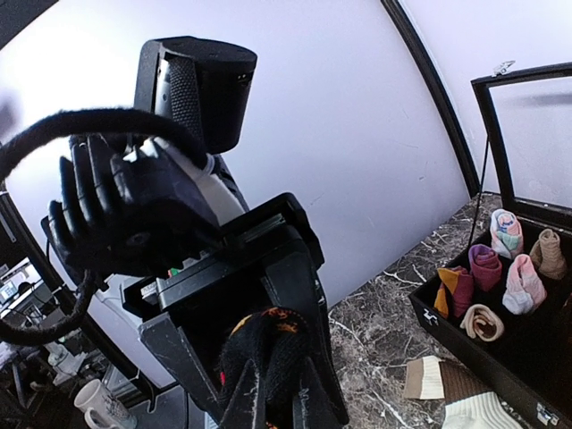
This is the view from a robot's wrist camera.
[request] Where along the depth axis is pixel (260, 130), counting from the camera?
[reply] 614 mm
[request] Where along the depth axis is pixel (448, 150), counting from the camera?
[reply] 721 mm
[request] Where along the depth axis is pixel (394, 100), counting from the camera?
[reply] 666 mm
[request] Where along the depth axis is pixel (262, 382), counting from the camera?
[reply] 73 mm
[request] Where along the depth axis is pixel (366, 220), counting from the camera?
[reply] 694 mm
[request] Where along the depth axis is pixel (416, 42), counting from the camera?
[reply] 618 mm
